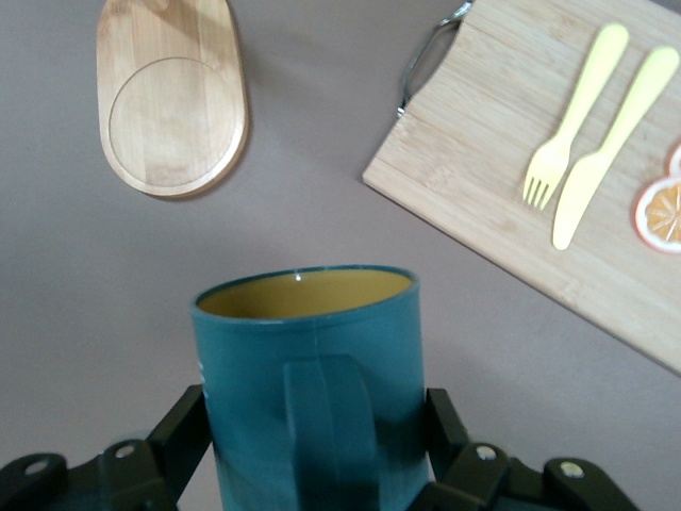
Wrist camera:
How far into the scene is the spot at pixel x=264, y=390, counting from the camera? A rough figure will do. approx. 11 centimeters
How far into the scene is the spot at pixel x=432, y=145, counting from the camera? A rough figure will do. approx. 33 centimeters
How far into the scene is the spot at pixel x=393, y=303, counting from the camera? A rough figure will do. approx. 12 centimeters
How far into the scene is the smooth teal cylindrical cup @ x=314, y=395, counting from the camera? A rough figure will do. approx. 10 centimeters
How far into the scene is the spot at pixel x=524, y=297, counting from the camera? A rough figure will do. approx. 33 centimeters
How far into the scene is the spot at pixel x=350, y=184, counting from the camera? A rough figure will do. approx. 36 centimeters
